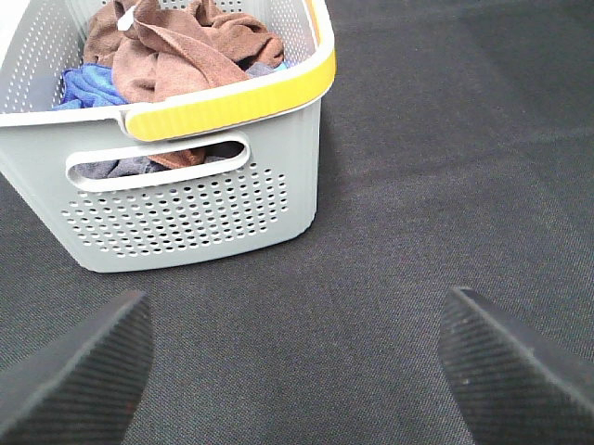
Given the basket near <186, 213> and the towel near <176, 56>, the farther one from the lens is the towel.
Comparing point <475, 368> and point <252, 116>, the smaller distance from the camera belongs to point <475, 368>.
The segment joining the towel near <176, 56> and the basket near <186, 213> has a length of 0.16 metres.
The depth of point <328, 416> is 0.32 metres.
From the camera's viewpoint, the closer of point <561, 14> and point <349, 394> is point <349, 394>.
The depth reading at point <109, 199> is 0.33 metres.
